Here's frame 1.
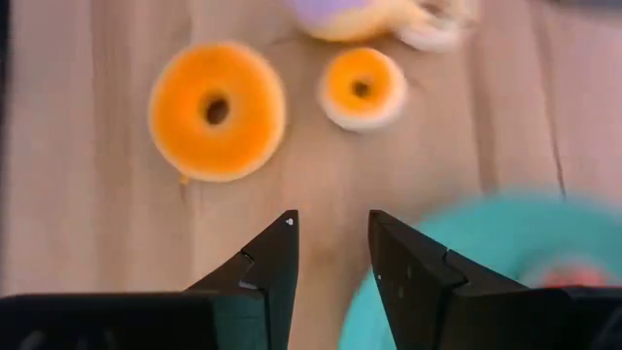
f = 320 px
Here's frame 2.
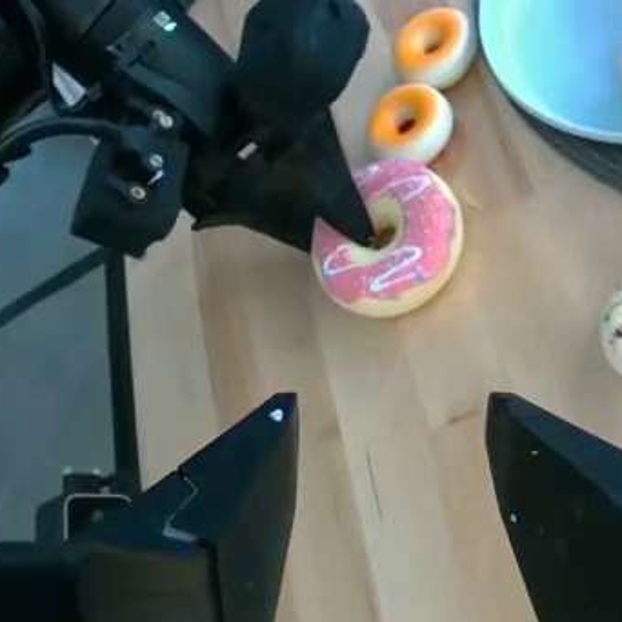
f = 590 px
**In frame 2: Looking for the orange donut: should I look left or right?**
right

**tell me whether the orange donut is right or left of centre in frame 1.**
left

